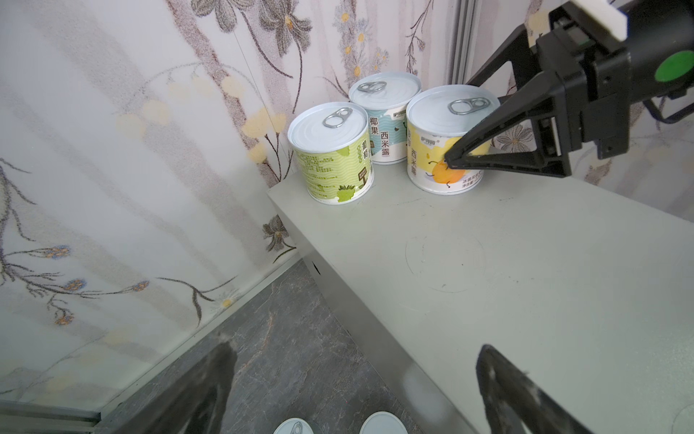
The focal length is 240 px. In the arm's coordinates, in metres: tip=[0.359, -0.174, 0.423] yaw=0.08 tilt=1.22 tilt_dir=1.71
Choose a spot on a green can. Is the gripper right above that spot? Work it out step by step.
Green can: pixel (329, 131)
Where the gripper would land: (371, 390)
Gap right in the picture ≈ -0.021 m
Gap up in the picture ≈ 0.171 m
Picture right, in the arm's axes = (cos(yaw), sin(yaw)) = (cos(0.08), sin(0.08)) = (0.997, 0.080)
Picture up, in the arm's axes = (-sin(yaw), cos(yaw)) = (-0.080, 0.997)
Move = gap right × picture right + gap up × picture up = -0.021 × (0.997, 0.080) + 0.171 × (-0.080, 0.997) = (-0.035, 0.169) m
New position = tip + move = (0.359, -0.174) + (-0.035, 0.169) = (0.324, -0.005) m
Distance to move = √((-0.035)² + 0.169²) = 0.173 m
Lined up (within 0.02 m)? 0.173 ≥ 0.02, so no
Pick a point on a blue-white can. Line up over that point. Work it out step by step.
Blue-white can: pixel (384, 92)
Where the gripper would land: (371, 390)
Gap right in the picture ≈ 0.033 m
Gap up in the picture ≈ 0.224 m
Picture right, in the arm's axes = (cos(yaw), sin(yaw)) = (cos(0.08), sin(0.08)) = (0.997, 0.080)
Picture up, in the arm's axes = (-sin(yaw), cos(yaw)) = (-0.080, 0.997)
Move = gap right × picture right + gap up × picture up = 0.033 × (0.997, 0.080) + 0.224 × (-0.080, 0.997) = (0.015, 0.226) m
New position = tip + move = (0.359, -0.174) + (0.015, 0.226) = (0.374, 0.052) m
Distance to move = √(0.015² + 0.226²) = 0.226 m
Lined up before moving (within 0.02 m)? 0.226 ≥ 0.02, so no
